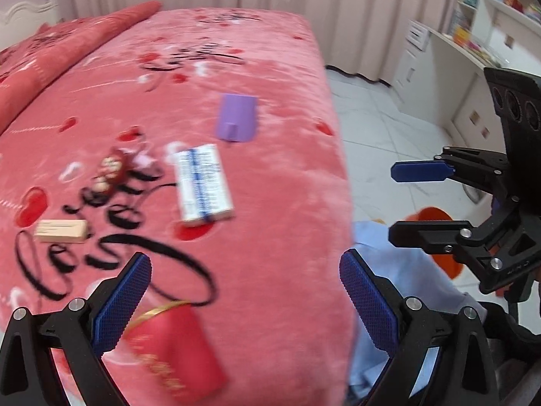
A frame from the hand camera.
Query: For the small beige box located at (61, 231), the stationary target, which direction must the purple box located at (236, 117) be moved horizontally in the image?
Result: left
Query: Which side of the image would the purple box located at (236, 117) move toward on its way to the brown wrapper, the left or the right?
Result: left
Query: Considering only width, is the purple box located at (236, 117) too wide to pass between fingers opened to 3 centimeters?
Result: Yes
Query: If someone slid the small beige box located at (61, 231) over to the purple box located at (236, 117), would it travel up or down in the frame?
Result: up
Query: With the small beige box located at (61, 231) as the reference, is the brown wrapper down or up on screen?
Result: up
